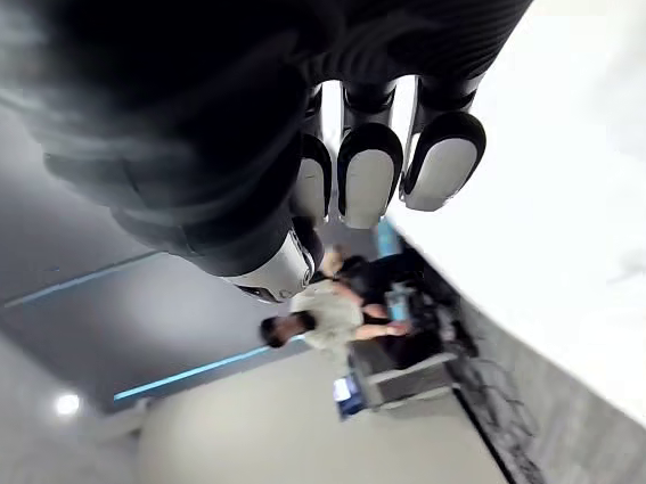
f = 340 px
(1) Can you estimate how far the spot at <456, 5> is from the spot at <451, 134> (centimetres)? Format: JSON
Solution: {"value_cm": 4.1}
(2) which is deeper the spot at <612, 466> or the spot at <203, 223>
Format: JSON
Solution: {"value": "spot at <612, 466>"}
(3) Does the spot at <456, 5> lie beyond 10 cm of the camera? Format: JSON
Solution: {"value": false}
